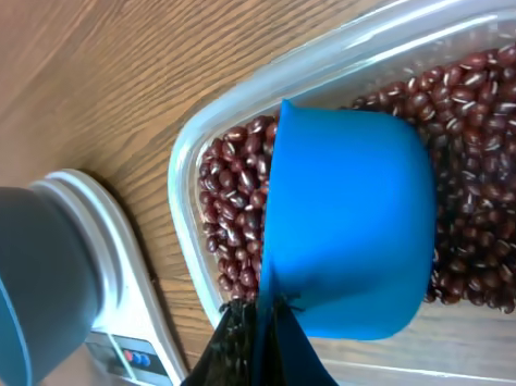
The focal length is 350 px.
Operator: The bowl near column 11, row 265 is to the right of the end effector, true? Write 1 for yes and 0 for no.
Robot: 0
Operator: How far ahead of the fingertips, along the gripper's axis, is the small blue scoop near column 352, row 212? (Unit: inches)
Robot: That'd be 0.7 in.
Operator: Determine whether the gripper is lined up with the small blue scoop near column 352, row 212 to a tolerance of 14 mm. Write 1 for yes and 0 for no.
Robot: 0
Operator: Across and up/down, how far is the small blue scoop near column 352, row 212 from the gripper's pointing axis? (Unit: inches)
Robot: It's 0.9 in to the right and 0.9 in up in the gripper's frame.
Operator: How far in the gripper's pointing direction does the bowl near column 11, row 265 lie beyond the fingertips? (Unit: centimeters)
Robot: 10.6 cm in the pointing direction.
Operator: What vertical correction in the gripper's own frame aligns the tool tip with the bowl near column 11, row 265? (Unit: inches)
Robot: The TCP, moving up or down in the gripper's own frame to center on the bowl near column 11, row 265, needs to go 2.5 in down.
